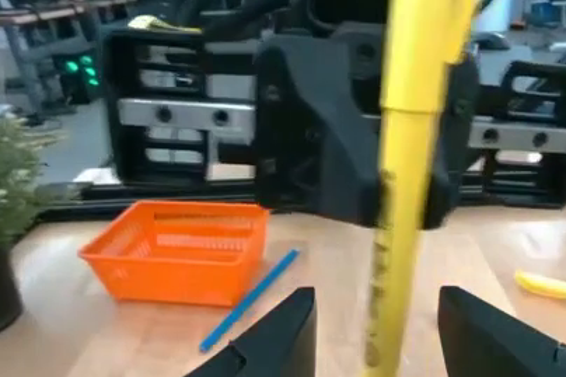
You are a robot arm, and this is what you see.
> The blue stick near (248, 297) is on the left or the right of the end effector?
left
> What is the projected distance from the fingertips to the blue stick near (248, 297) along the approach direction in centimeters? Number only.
28.9
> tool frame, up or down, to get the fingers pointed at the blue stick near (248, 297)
down
